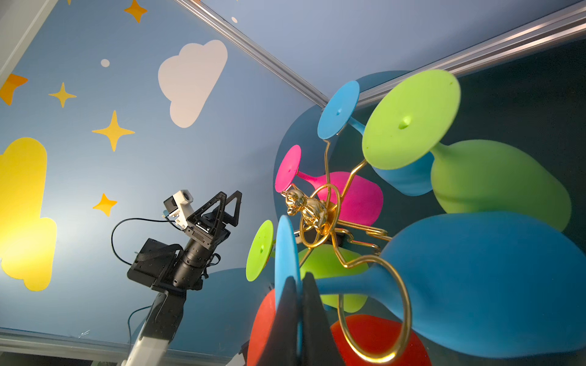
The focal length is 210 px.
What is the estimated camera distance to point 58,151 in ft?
1.904

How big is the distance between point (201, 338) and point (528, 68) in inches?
44.85

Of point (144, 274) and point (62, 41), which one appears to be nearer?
point (144, 274)

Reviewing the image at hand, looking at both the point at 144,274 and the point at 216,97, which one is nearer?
the point at 144,274

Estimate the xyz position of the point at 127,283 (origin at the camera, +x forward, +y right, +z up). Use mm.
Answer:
(660, -540, -349)

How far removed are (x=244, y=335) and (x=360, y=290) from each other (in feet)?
3.065

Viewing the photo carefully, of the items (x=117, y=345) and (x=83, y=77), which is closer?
(x=83, y=77)

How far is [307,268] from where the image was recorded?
28.3cm

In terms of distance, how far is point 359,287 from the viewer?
0.111m

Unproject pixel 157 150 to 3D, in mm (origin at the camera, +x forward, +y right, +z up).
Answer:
(672, -451, 54)

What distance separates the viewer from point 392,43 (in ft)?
1.628

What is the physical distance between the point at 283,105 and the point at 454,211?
718mm

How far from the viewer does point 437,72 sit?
5.68 inches

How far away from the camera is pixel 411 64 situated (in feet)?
1.732

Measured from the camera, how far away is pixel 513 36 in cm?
34.5

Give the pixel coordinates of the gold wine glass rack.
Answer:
[312,212]

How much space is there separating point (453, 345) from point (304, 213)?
135 mm

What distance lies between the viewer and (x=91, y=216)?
61.7 centimetres
